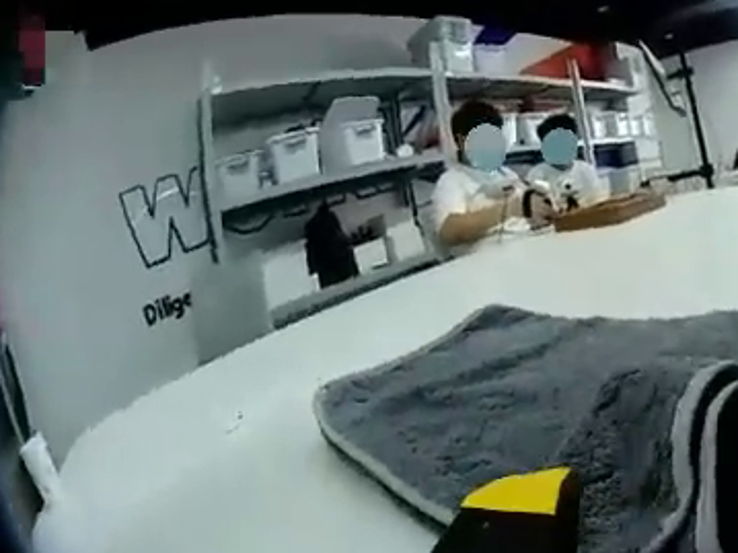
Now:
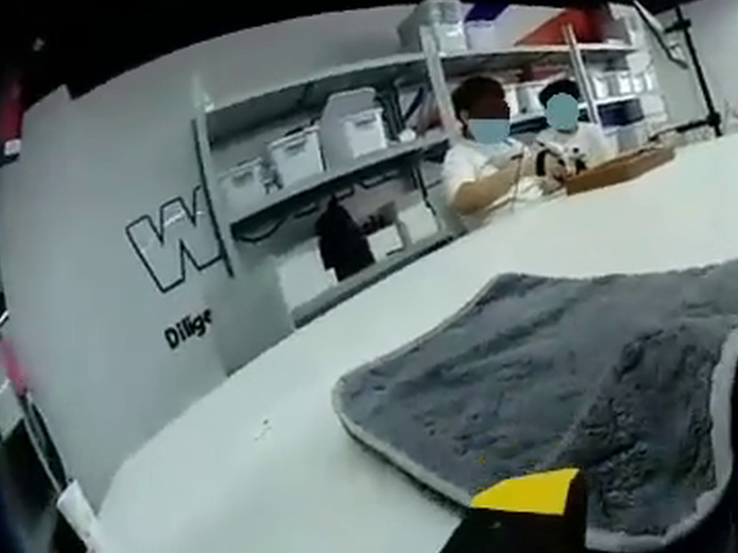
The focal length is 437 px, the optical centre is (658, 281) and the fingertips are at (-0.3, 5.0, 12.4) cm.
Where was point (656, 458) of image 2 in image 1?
[629, 487]
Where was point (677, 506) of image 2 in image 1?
[646, 530]
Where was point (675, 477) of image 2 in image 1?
[644, 503]
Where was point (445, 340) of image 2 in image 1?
[429, 361]
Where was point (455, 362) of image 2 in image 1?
[438, 386]
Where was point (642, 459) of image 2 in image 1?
[618, 488]
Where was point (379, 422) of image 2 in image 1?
[360, 433]
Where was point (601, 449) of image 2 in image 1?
[581, 481]
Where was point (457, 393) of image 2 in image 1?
[440, 416]
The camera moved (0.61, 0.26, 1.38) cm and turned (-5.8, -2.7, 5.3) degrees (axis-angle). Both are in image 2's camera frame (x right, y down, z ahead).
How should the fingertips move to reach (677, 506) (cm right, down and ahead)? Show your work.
Match in image 1: (646, 530)
Lens distortion: too large to triangulate
Depth ≈ 14.0 cm
Right of the camera ≈ 0.7 cm
Down from the camera ≈ 8.0 cm
Offset = (right, down, depth) - fingertips = (0.7, 8.0, 14.0) - (-0.3, 5.0, 12.4) = (1.0, 3.0, 1.6) cm
Between the fingers? no
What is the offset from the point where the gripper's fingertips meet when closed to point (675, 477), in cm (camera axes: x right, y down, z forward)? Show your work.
Match in image 1: (644, 503)
Lens distortion: too large to triangulate
Depth ≈ 15.0 cm
Right of the camera ≈ 0.6 cm
Down from the camera ≈ 7.3 cm
Offset = (right, down, depth) - fingertips = (0.6, 7.3, 15.0) - (-0.3, 5.0, 12.4) = (0.9, 2.3, 2.6) cm
Between the fingers? no
